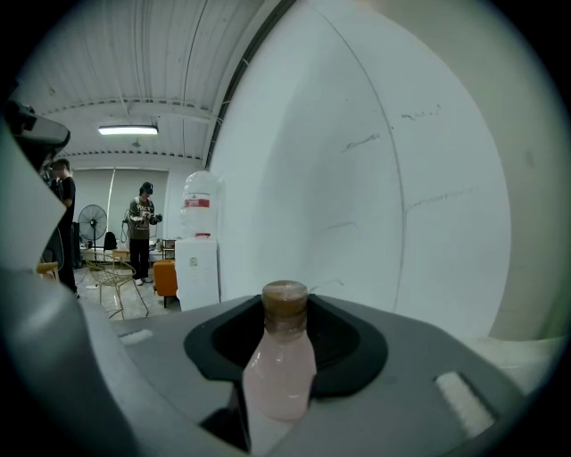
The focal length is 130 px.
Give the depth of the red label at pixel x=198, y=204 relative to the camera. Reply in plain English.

The red label at pixel x=198, y=204 sits 0.781 m from the camera.

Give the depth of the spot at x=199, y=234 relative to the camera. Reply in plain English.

The spot at x=199, y=234 sits 0.798 m from the camera.

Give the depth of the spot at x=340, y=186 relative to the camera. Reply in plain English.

The spot at x=340, y=186 sits 0.165 m from the camera.

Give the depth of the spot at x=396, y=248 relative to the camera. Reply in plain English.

The spot at x=396, y=248 sits 0.112 m from the camera.

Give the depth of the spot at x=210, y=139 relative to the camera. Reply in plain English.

The spot at x=210, y=139 sits 2.034 m from the camera.

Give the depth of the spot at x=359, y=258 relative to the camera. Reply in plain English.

The spot at x=359, y=258 sits 0.144 m from the camera.

